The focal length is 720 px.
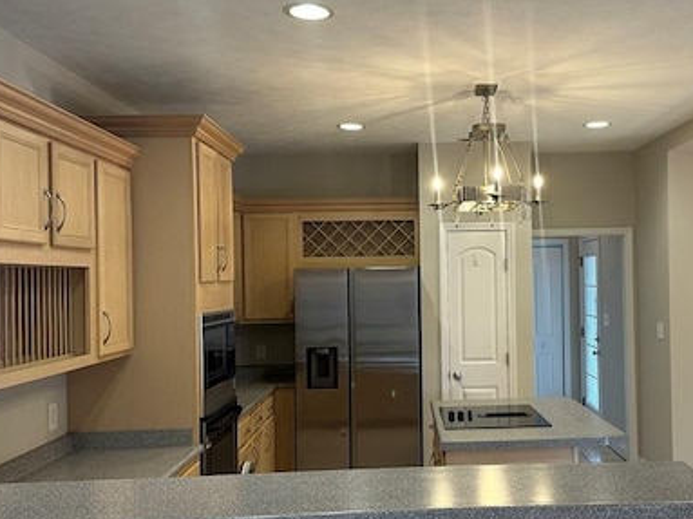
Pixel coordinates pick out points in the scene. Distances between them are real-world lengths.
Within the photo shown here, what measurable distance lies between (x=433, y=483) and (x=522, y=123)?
324 cm

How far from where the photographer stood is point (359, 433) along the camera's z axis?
16.0ft

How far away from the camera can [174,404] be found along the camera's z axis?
11.1 ft

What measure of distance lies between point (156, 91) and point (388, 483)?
2.71m

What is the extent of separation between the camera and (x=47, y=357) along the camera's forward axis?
287 centimetres

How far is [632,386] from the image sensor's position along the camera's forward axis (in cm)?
541

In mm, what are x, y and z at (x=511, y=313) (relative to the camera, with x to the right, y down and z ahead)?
(1197, 395, 5076)

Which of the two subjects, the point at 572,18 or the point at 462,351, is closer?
the point at 572,18

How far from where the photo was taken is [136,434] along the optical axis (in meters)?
3.37

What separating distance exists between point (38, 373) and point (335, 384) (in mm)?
2564

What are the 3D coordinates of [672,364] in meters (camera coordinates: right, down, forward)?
(2.26, 0.73, 4.72)

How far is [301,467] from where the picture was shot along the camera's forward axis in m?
4.97

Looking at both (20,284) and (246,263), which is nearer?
(20,284)

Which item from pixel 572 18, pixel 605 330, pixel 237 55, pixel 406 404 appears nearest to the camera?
pixel 572 18

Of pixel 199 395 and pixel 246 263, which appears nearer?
pixel 199 395

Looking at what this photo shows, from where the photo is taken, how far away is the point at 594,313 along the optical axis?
7.13 metres

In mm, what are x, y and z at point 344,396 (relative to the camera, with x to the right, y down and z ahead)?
(-5, 940, 4883)

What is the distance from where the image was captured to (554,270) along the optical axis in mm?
8101

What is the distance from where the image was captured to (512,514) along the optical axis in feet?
4.76

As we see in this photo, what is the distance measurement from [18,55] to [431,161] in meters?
2.87

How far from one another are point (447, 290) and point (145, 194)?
7.93 feet

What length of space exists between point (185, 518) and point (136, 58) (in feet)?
7.47

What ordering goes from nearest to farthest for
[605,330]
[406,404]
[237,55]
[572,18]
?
[572,18] < [237,55] < [406,404] < [605,330]
